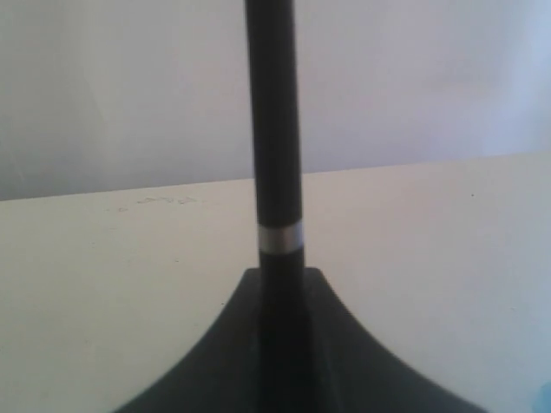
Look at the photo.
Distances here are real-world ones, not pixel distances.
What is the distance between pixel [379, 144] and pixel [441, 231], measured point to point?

approximately 18.7 centimetres

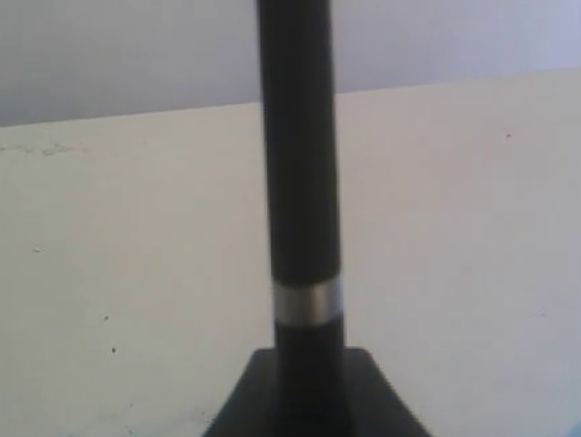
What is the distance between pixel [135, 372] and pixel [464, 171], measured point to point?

approximately 23.9 centimetres

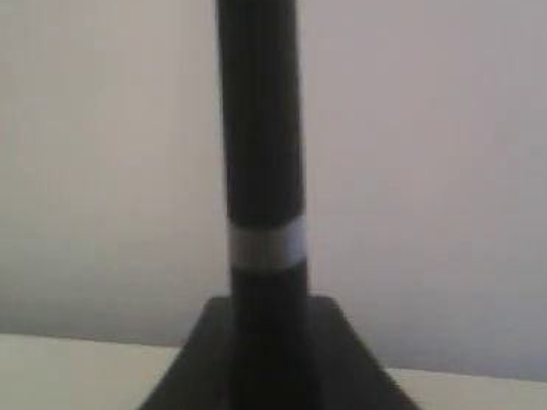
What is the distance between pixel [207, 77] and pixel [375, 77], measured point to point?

approximately 14.5 centimetres

